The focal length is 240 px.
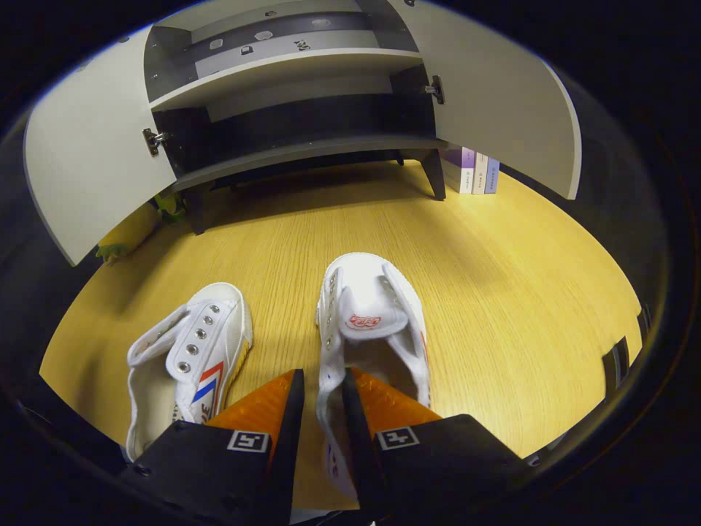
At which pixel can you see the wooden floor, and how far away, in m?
[504, 277], 0.236 m

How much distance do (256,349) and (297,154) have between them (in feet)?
0.979

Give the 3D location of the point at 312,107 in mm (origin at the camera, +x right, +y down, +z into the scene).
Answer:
(-76, -449, 466)

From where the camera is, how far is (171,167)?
0.285 metres

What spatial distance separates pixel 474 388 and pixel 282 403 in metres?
0.151

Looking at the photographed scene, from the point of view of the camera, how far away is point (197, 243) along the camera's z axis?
14.30 inches

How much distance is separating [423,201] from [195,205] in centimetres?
42.0

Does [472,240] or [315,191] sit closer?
[472,240]

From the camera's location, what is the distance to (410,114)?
38.4cm

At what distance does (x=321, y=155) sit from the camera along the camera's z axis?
12.20 inches

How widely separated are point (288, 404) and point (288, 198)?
0.453 m

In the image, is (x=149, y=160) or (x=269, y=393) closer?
(x=269, y=393)

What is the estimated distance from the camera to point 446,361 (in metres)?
0.171

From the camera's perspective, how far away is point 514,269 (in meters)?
0.243

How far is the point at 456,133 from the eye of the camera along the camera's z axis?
10.01 inches

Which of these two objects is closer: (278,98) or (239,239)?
(239,239)

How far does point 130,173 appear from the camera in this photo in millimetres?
188

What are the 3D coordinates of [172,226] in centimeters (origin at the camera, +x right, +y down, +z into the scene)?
(-43.3, -10.7, 44.8)
